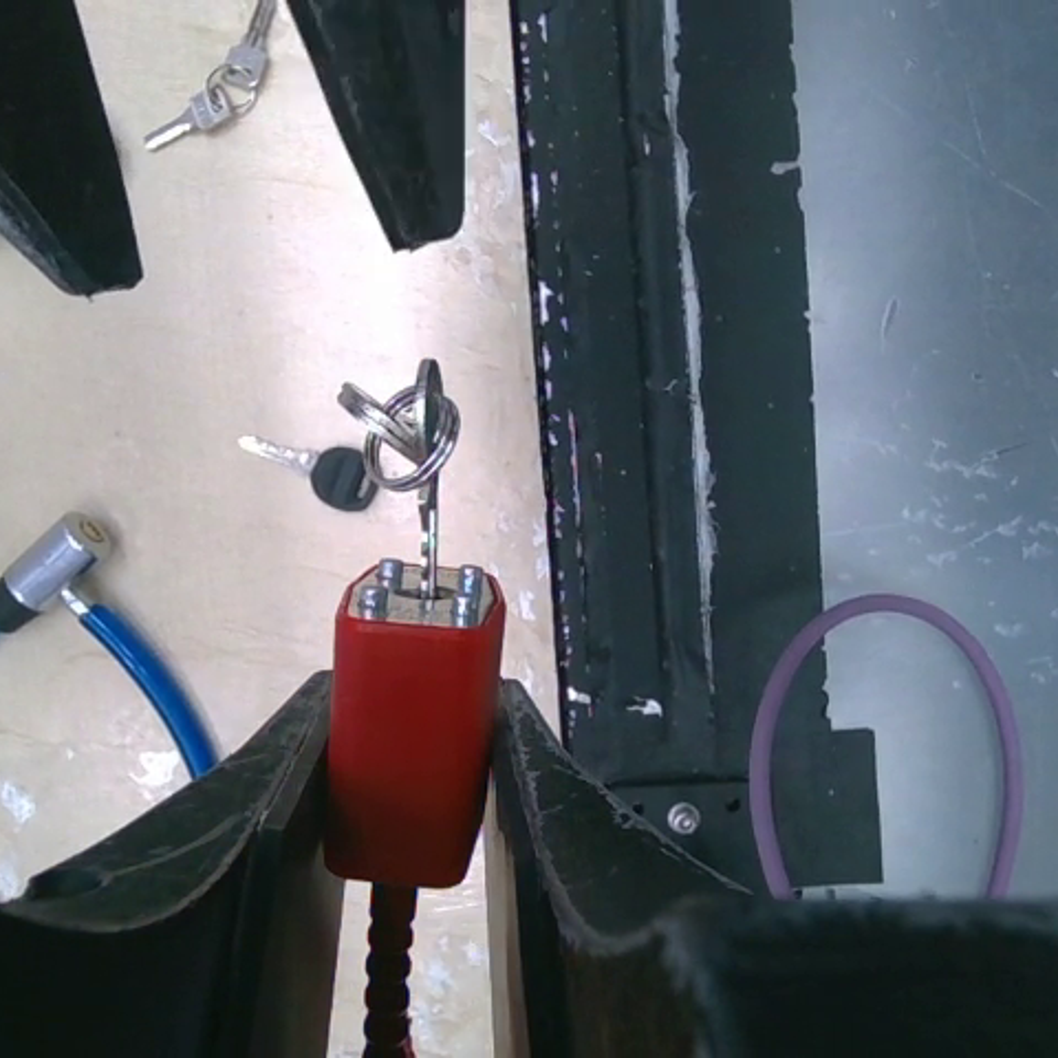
[request] Tell me which of the black-headed key and the red padlock is more distant from the lens. Tell me briefly.
[reply] Looks like the black-headed key.
[request] Could you tell me the width of the red padlock? Tell me briefly.
[reply] About 1.8 cm, judging by the image.
[request] Give an estimate of the distance between the red padlock at 417,638 and the black-headed key at 333,468. Tell me briefly.
[reply] Around 31.0 cm, point to point.
[request] What's the physical length of the red padlock? Tell me briefly.
[reply] Probably 3.3 cm.
